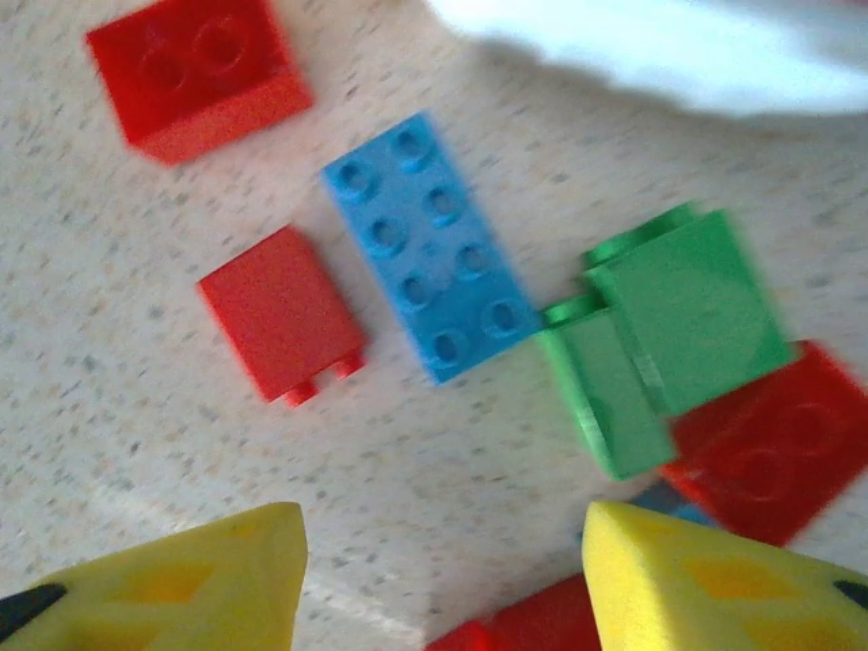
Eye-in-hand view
Input: Suppose the long blue brick at pixel (431,251) is rotated so it points at the green lego at pixel (697,326). Does it then point left or right in the camera's view?
Output: right
Input: Which side of the green lego at pixel (697,326), right or left from the camera's view, is farther from the long blue brick at pixel (431,251) for a hand to reach in?
Output: right
Input: Rotating the image by a full turn, which half holds the narrow green brick at pixel (621,430), right or left?
Output: right
Input: Seen from the wrist camera, if the arm fetches the narrow green brick at pixel (621,430) and brings it back to the gripper's starting point, is the trip back a move to the left?
Output: yes
